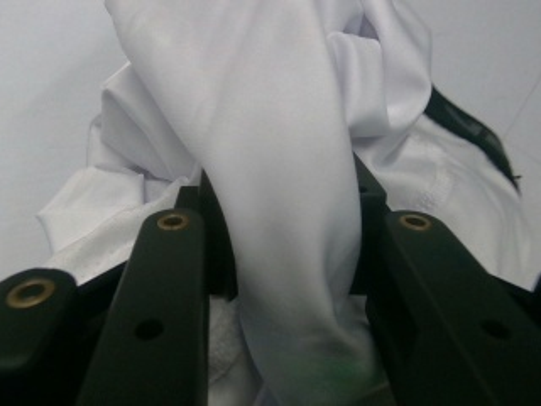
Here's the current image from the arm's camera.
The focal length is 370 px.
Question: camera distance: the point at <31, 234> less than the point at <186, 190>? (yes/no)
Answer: no

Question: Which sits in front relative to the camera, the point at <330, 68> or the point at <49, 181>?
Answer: the point at <330, 68>

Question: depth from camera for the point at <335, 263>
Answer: 8.3 cm

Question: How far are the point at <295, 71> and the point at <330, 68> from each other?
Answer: 0.8 cm

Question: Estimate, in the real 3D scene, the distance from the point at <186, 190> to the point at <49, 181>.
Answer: 9.8 cm

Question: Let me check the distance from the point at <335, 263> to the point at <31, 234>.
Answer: 13.6 cm

